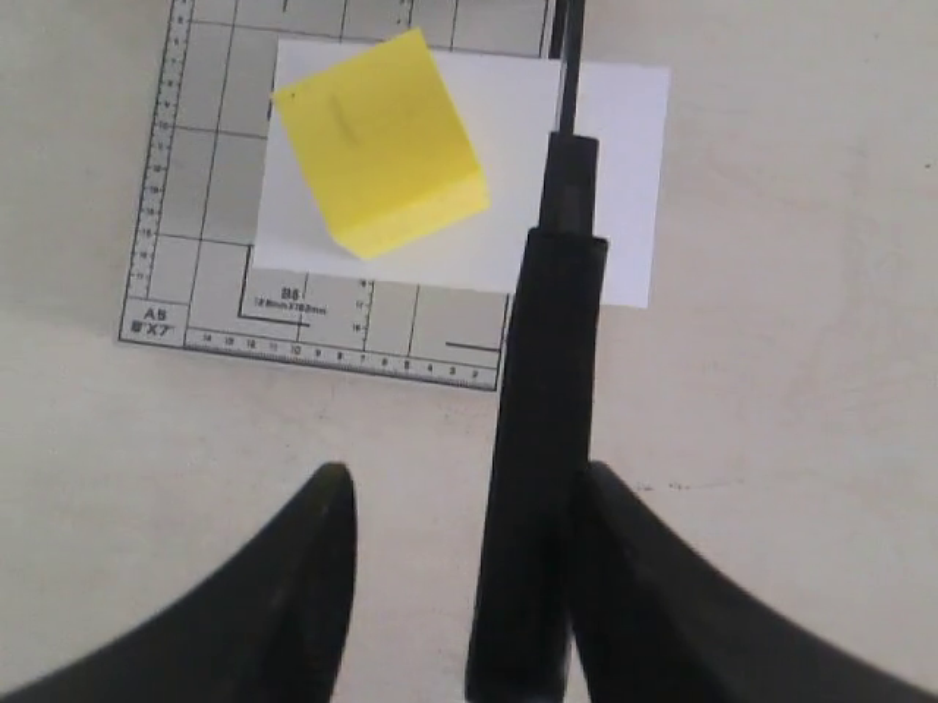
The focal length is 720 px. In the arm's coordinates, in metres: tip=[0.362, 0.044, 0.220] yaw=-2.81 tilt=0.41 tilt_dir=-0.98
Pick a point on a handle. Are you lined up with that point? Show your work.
Handle: at (535, 440)
Spot straight below the gripper: (468, 502)
Gap right in the image: about 0.012 m
Gap up in the image: about 0.012 m
Image right, in the arm's axes = (cos(yaw), sin(yaw)) = (cos(-2.81), sin(-2.81)) = (-0.946, -0.326)
Image up, in the arm's axes = (-sin(yaw), cos(yaw)) = (0.326, -0.946)
Move = gap right * image right + gap up * image up = 0.012 * (-0.946, -0.326) + 0.012 * (0.326, -0.946) = (-0.007, -0.015) m
Goal = tip + move = (0.362, 0.044) + (-0.007, -0.015) = (0.355, 0.029) m
Length of the move = sqrt((-0.007)^2 + (-0.015)^2) = 0.017 m
Lined up (within 0.02 m)? 0.017 < 0.02, so yes
